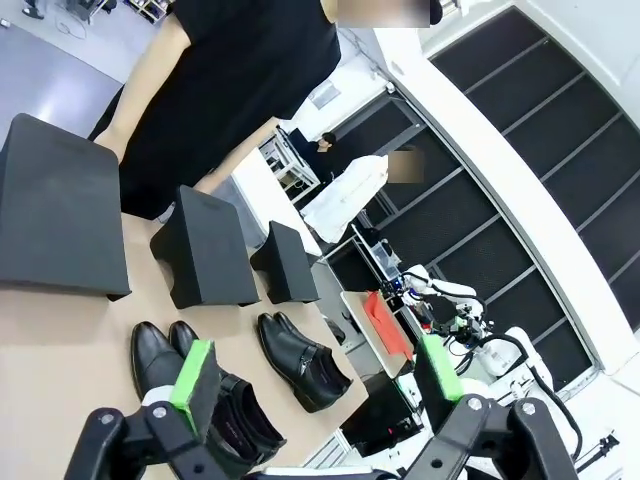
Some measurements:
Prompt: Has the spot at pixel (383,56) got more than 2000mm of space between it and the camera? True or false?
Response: true

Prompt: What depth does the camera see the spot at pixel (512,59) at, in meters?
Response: approximately 3.937m

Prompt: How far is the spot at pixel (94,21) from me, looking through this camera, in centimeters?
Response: approximately 289.6cm

